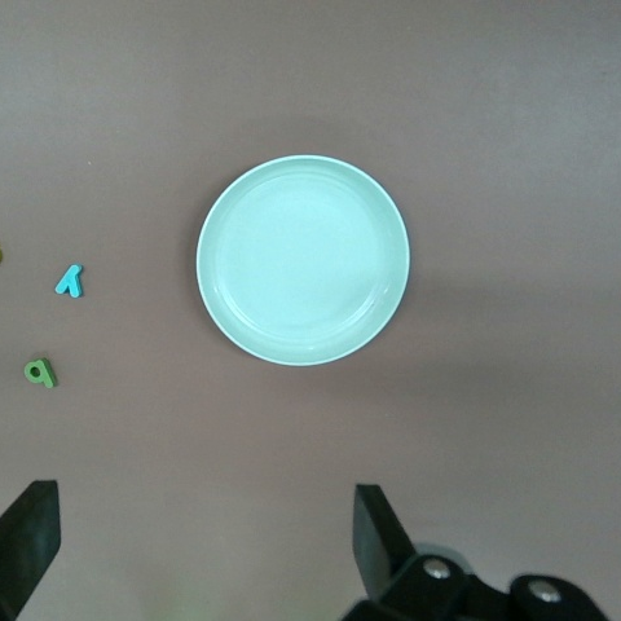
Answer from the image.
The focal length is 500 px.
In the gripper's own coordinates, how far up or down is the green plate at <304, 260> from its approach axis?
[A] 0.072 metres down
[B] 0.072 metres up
B
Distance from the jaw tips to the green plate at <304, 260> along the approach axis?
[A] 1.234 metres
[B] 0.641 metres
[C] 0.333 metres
C
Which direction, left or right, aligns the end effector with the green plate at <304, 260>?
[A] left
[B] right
B
